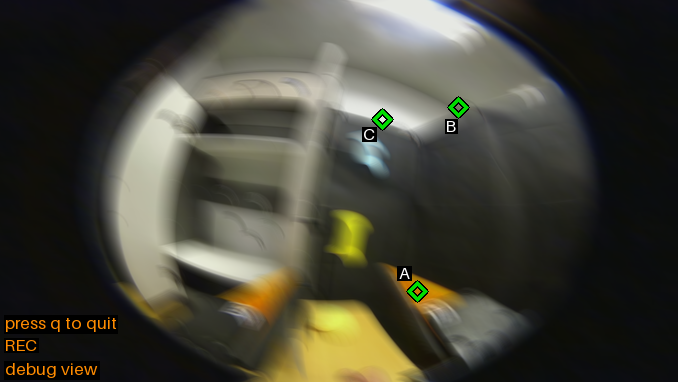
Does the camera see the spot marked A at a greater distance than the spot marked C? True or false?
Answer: false
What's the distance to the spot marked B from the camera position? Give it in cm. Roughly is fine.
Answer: 207
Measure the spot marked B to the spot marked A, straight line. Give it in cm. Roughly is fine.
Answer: 337
